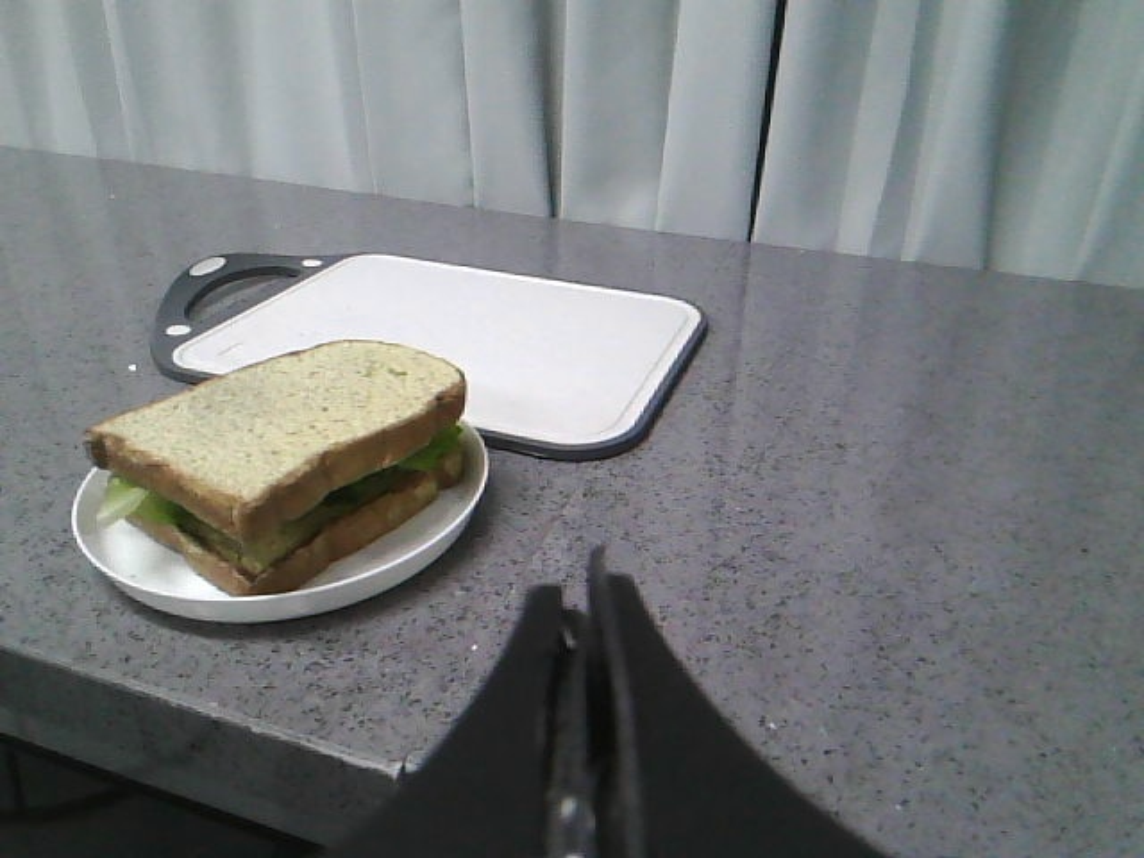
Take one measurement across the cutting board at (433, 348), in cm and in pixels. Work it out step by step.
Real size ≈ 36.1 cm
Edge pixels: (161, 306), (671, 386)
Size in the image = √((671 - 161)² + (386 - 306)²) = 516 px
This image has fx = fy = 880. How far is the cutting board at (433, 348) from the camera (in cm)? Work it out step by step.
Depth = focal length · real size / size in the image = 880 · 36.1 / 516 = 61.6 cm
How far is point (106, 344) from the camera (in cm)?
59.1
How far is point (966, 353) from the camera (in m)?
0.609
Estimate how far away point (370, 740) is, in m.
0.307
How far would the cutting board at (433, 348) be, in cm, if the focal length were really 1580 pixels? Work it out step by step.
Depth = focal length · real size / size in the image = 1580 · 36.1 / 516 = 110.5 cm
